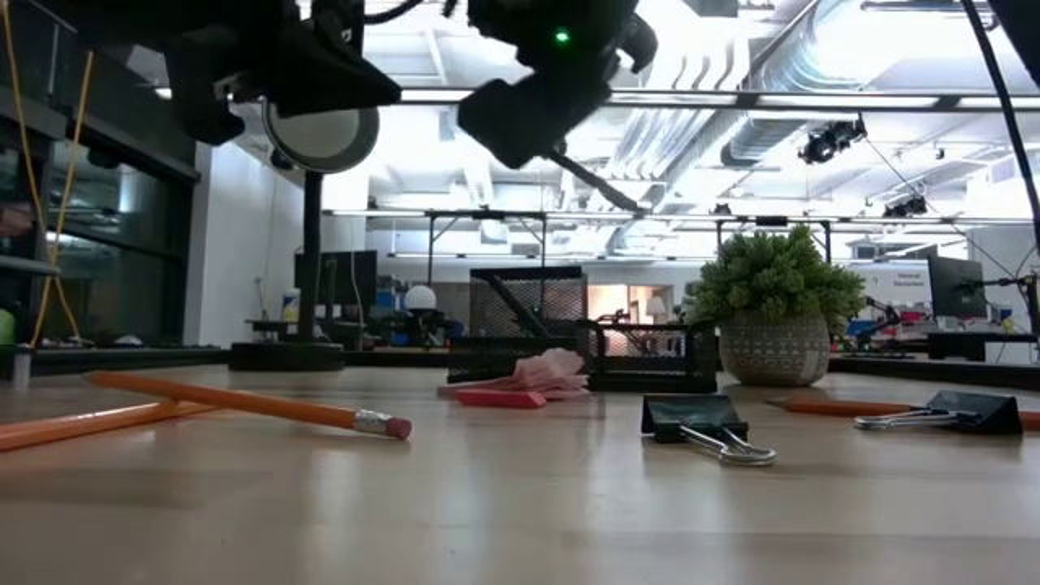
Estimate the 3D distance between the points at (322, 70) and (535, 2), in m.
0.149
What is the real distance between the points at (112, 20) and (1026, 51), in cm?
63.5
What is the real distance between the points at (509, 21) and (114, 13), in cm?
26.4
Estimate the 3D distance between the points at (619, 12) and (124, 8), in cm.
32.4
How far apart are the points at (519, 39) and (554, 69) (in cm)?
3.5
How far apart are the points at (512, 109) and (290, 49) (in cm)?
14.7
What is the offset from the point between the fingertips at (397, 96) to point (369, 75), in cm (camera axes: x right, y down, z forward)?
-1.7, -1.2, -0.7
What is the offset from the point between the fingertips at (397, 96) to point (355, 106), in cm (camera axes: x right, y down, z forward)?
-2.9, 0.7, 0.0
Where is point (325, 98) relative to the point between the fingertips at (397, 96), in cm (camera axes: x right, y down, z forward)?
-4.8, 0.3, -0.4
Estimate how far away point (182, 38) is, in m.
0.283
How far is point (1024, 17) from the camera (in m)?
0.368
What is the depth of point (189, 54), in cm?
28.2
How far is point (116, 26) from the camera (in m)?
0.363
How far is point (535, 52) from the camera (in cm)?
38.3
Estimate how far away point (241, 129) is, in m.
0.336
